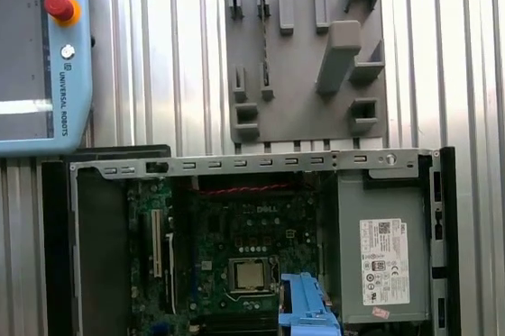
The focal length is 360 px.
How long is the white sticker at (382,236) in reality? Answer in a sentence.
The estimate for the length of the white sticker at (382,236) is 77mm.
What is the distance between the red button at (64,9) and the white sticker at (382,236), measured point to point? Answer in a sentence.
A straight line from the red button at (64,9) to the white sticker at (382,236) would be 449mm long.
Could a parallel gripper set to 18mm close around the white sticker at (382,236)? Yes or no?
No
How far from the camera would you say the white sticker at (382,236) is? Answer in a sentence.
Along the camera's viewing axis, the white sticker at (382,236) is 323mm out.
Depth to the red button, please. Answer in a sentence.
The red button appears at a camera distance of 419mm.
